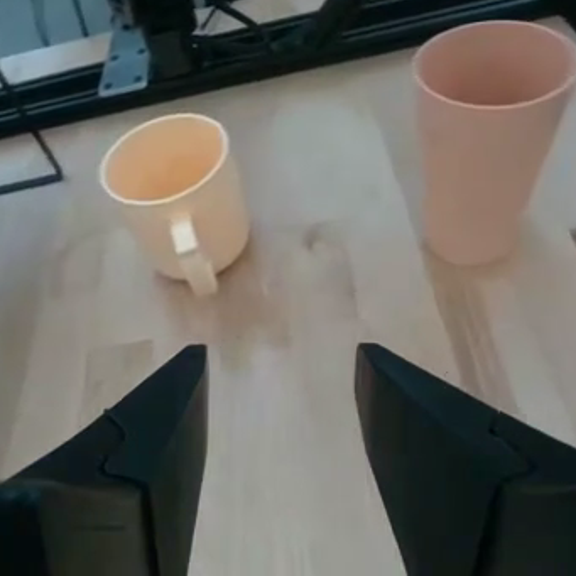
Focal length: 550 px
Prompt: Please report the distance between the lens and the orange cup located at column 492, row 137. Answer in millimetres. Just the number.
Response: 265

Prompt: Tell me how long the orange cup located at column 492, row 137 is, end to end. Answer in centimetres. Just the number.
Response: 14.0

